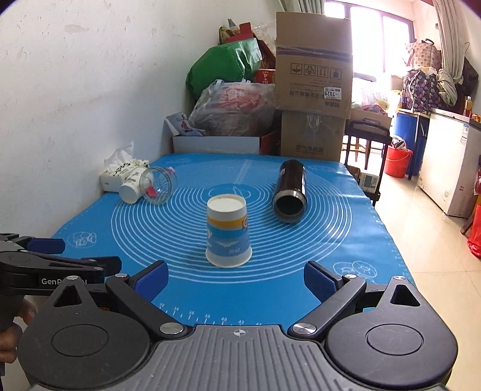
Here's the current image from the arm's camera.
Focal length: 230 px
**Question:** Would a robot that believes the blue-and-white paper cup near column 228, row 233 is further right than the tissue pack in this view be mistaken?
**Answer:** no

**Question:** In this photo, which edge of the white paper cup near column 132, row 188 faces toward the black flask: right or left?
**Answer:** right

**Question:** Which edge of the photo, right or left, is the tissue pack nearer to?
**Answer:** left

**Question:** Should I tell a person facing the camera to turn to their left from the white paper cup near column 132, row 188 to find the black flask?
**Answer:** yes

